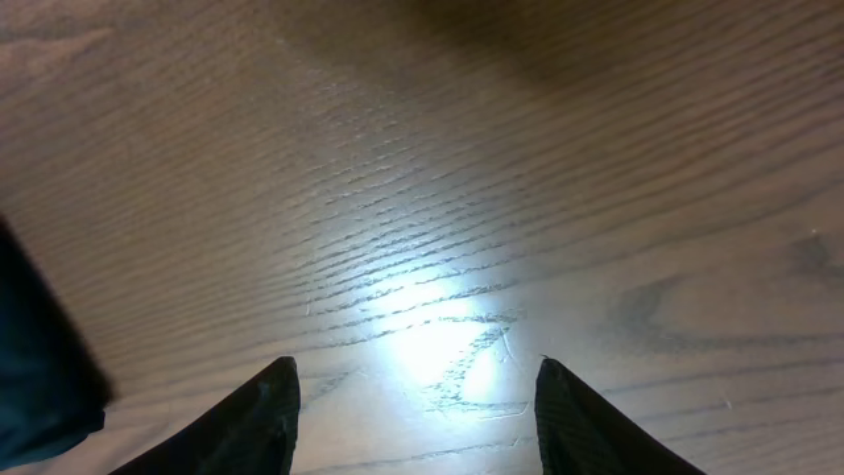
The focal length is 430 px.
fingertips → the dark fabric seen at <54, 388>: 23.3 centimeters
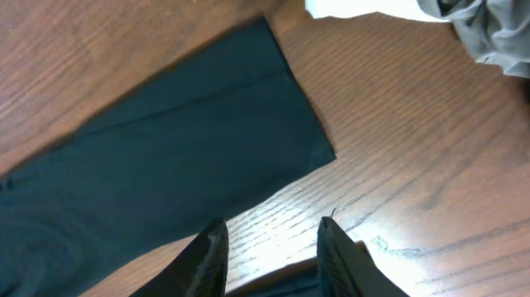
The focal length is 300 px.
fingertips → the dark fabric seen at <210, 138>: 16.5 centimeters
